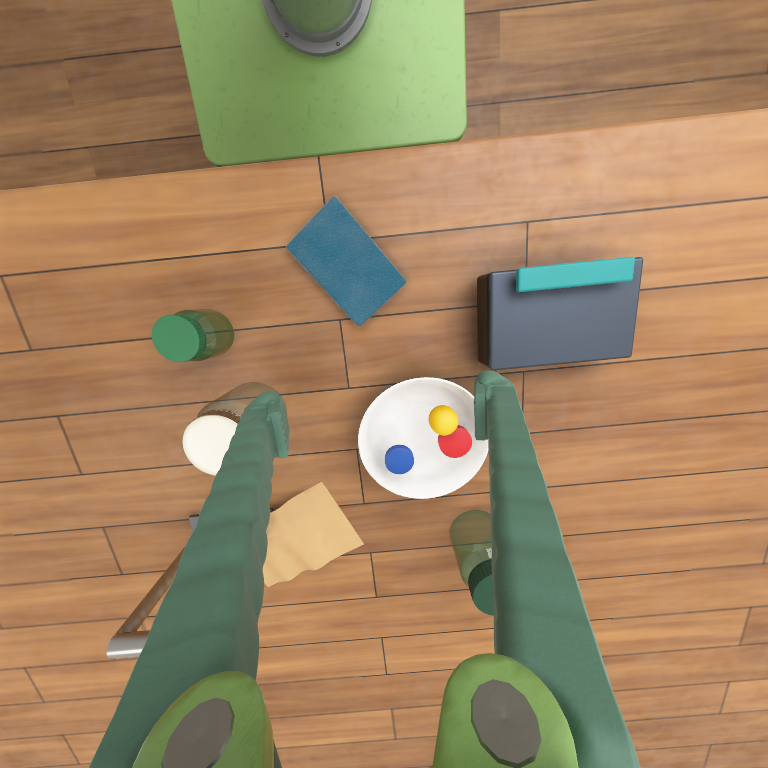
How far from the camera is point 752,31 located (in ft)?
3.156

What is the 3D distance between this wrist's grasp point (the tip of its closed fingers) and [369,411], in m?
0.168

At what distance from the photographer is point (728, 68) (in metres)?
0.987

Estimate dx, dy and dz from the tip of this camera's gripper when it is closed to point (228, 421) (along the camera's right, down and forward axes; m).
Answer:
(-0.167, 0.024, 0.097)

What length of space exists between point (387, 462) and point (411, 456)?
3.3 cm

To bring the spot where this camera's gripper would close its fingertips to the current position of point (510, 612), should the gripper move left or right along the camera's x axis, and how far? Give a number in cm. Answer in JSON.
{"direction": "right", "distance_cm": 2.9}

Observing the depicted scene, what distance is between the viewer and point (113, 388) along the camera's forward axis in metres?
0.443

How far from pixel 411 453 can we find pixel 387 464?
3.6cm

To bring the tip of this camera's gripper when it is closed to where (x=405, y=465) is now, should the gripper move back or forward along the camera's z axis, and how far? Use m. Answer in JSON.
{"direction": "forward", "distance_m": 0.170}

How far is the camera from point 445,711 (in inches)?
1.78

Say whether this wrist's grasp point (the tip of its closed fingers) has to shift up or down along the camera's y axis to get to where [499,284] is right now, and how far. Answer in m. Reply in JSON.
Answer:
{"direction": "up", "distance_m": 0.134}

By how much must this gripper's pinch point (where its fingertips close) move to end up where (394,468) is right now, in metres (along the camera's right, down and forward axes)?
(0.017, 0.097, 0.171)

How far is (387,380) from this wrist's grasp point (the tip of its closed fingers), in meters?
0.212

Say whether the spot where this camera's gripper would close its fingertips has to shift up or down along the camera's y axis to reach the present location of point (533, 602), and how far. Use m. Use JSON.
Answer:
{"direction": "down", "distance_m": 0.029}

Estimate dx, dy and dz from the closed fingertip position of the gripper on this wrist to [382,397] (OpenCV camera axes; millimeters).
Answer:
(1, 1, 169)

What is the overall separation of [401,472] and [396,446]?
37mm

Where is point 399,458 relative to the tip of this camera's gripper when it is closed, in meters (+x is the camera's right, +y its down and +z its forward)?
(0.024, 0.083, 0.168)

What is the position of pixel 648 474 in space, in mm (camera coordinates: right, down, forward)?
(431, 147, 490)

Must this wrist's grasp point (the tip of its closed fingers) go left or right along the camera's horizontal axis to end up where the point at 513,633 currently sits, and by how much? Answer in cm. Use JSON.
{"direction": "right", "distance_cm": 2.8}

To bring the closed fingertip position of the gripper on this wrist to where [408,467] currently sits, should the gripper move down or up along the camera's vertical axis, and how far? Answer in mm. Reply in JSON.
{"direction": "down", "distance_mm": 96}
